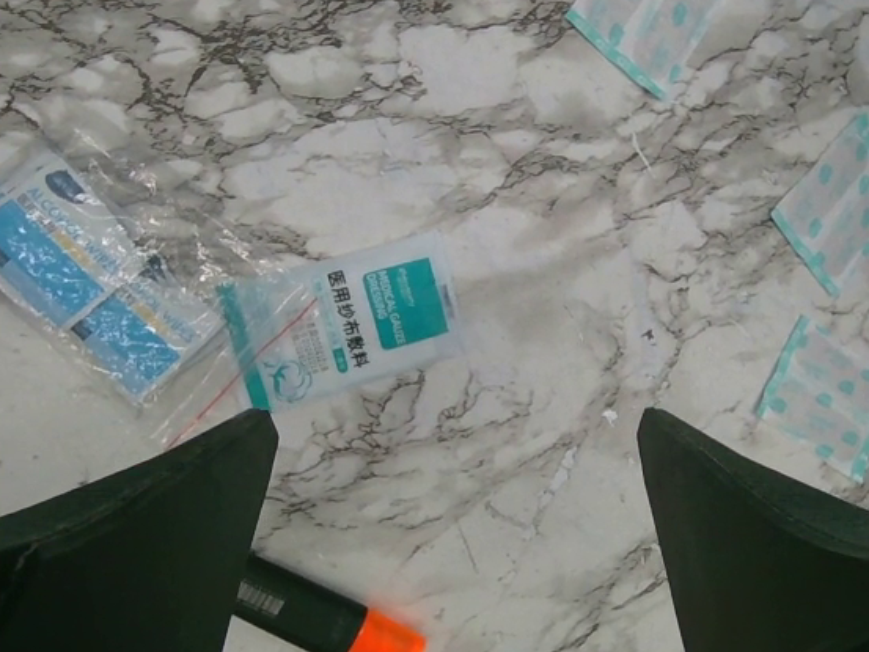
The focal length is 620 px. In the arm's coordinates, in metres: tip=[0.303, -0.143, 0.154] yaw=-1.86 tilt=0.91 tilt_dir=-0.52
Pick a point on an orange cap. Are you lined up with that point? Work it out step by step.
Orange cap: pixel (387, 648)
Where the gripper would land if lowered vertically: (383, 388)
Offset right in the image ≈ 0.000 m
Offset up in the image ≈ -0.115 m
Image right, in the arm's axes = (cos(yaw), sin(yaw)) = (cos(-1.86), sin(-1.86)) = (-0.285, -0.958)
Image up, in the arm's axes = (-sin(yaw), cos(yaw)) = (0.958, -0.285)
Move = offset right · image right + offset up · image up = 0.000 · (-0.285, -0.958) + (-0.115) · (0.958, -0.285) = (-0.110, 0.033) m
New position = tip + move = (0.303, -0.143) + (-0.110, 0.033) = (0.193, -0.110) m
Distance to move = √((-0.110)² + 0.033²) = 0.115 m
Lined up (within 0.02 m)? 0.115 ≥ 0.02, so no
